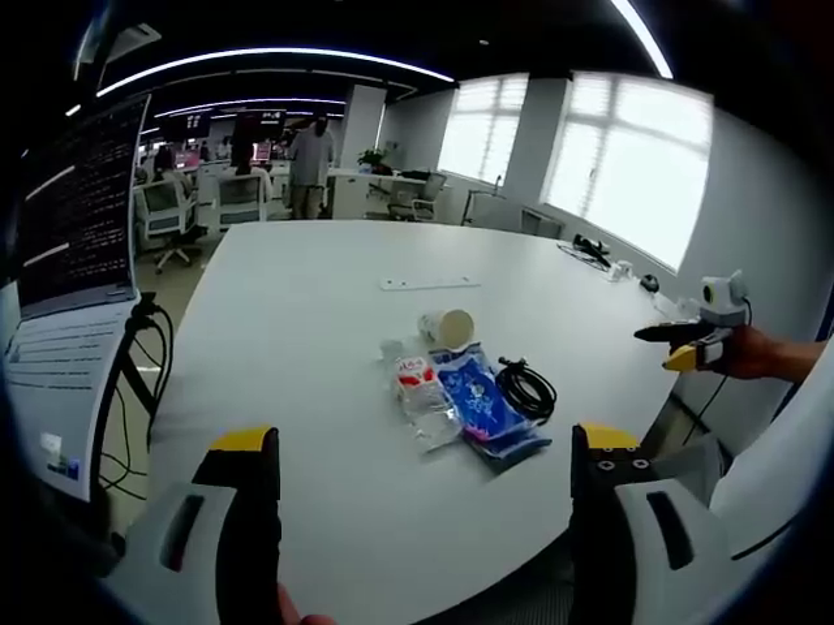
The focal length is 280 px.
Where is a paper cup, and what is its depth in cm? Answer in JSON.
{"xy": [445, 328], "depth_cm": 42.4}
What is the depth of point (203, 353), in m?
0.33
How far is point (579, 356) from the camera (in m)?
0.54
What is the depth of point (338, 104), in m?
4.87
